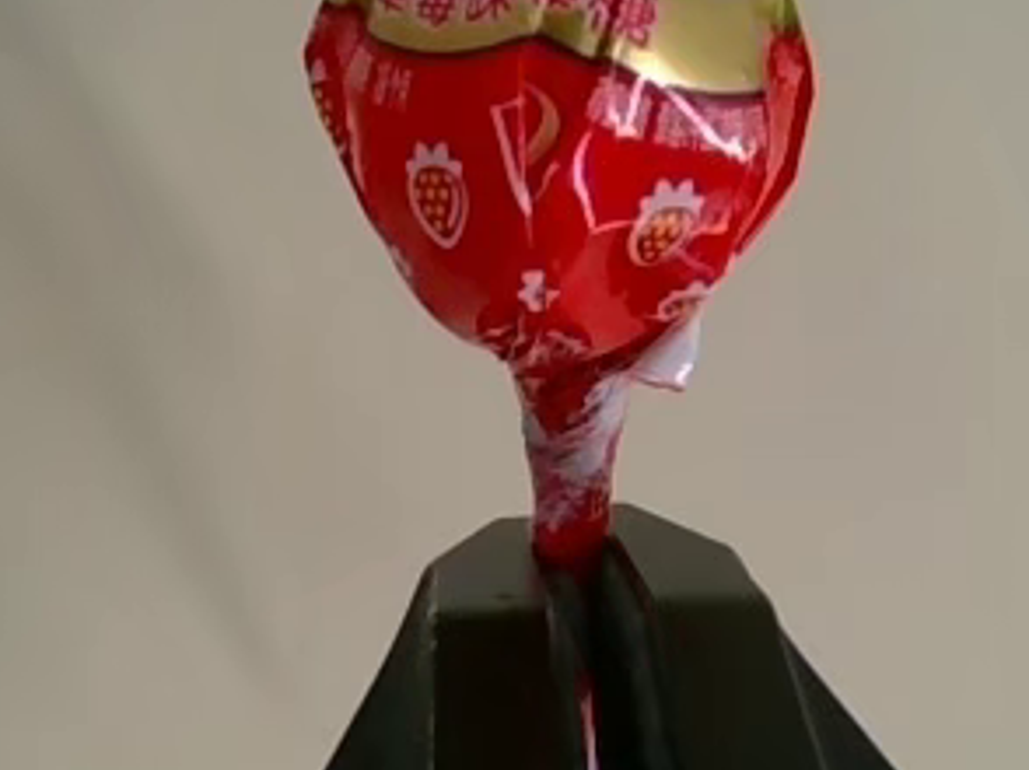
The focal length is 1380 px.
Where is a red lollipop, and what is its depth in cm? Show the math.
Location: (568, 166)
Edge pixels: (407, 283), (812, 61)
Size in pixels = sqrt((812 - 407)^2 + (283 - 61)^2) = 462 px
Physical size: about 2.7 cm
Distance = focal length * physical size / size in pixels = 1380 * 2.7 / 462 = 8.1 cm
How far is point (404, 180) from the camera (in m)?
0.08
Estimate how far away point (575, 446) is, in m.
0.09
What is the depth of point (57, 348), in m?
0.15
